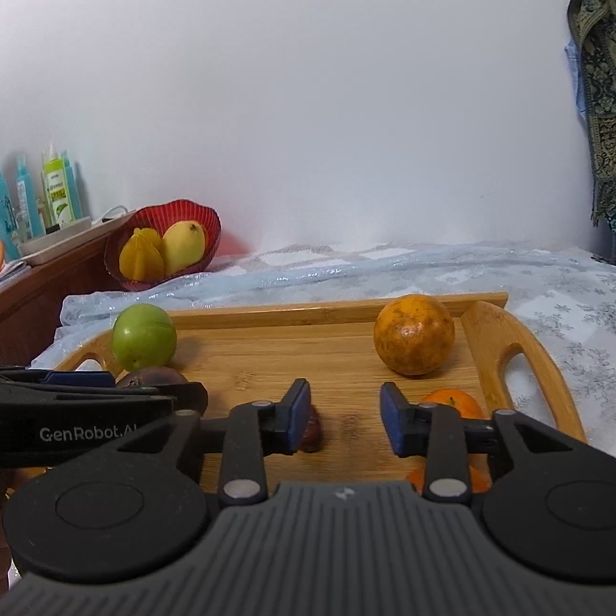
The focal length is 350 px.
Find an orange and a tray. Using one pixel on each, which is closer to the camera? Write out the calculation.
Orange: at (414, 334), depth ≈ 20.9 cm
Tray: at (341, 360), depth ≈ 25.7 cm
Comparison: 20.9 < 25.7
Closer: orange
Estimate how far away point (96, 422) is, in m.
0.09
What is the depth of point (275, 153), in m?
0.61
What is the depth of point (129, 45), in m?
0.51
